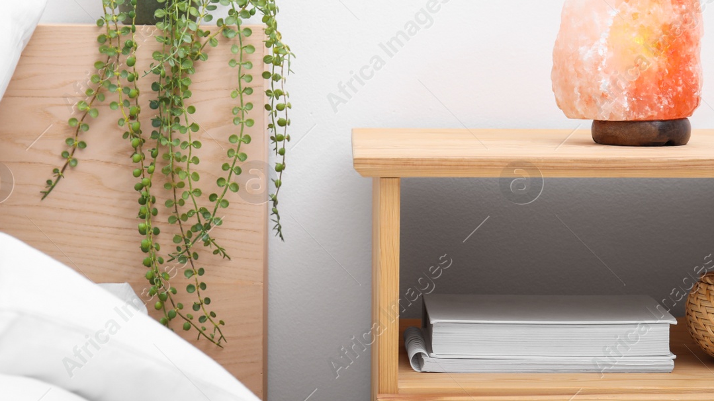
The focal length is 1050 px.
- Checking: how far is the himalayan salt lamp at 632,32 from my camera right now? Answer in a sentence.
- The camera is 104.2 cm from the himalayan salt lamp at 632,32.
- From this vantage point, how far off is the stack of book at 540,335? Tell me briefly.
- Approximately 105.2 cm.
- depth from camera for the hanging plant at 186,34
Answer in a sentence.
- I'd say 110.5 cm.
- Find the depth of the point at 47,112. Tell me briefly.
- 111.4 cm or so.
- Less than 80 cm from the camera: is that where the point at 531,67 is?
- no
